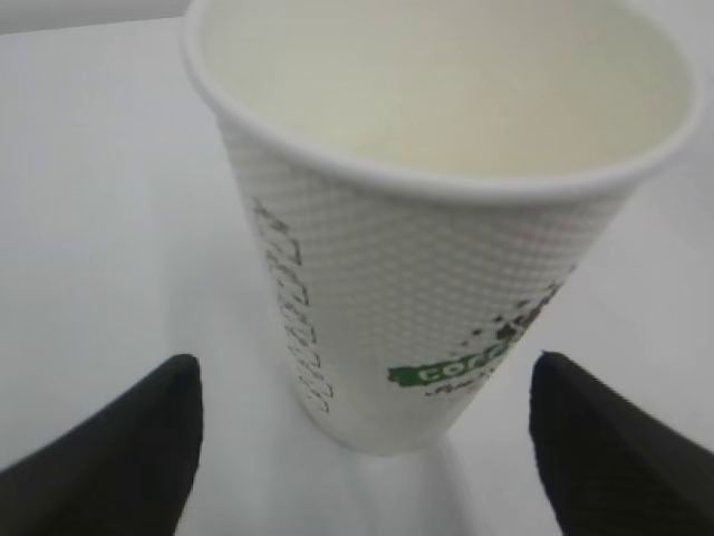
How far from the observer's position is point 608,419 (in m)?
0.085

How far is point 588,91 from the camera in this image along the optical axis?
11.4 centimetres

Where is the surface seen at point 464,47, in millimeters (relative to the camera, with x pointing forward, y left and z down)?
(135, -26, -49)

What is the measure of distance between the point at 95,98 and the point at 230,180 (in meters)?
0.097

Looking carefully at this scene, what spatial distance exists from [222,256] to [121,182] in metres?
0.065

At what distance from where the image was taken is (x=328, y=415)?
15.6cm

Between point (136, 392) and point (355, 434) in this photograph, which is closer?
point (136, 392)

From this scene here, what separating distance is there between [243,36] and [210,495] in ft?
0.396

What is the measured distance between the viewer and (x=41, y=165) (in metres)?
0.244

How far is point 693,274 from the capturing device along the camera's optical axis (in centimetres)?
21.9

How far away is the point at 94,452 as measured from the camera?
0.250 feet

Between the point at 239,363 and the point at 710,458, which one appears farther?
the point at 239,363

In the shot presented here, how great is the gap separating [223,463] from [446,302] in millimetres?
101

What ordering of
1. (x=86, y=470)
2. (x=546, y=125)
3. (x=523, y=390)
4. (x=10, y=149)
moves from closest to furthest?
(x=86, y=470)
(x=546, y=125)
(x=523, y=390)
(x=10, y=149)

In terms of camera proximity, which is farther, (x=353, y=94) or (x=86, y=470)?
(x=353, y=94)

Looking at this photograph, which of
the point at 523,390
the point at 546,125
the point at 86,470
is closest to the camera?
the point at 86,470

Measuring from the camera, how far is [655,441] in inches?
3.12

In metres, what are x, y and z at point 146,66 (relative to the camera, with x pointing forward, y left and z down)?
(0.307, 0.117, -0.102)

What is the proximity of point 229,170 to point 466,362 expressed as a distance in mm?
166

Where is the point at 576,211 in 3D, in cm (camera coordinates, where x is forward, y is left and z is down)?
(7.7, -3.1, -0.5)

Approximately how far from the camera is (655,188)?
25.5 centimetres

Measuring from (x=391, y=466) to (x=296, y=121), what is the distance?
103 mm

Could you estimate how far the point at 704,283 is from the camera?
21.6 centimetres
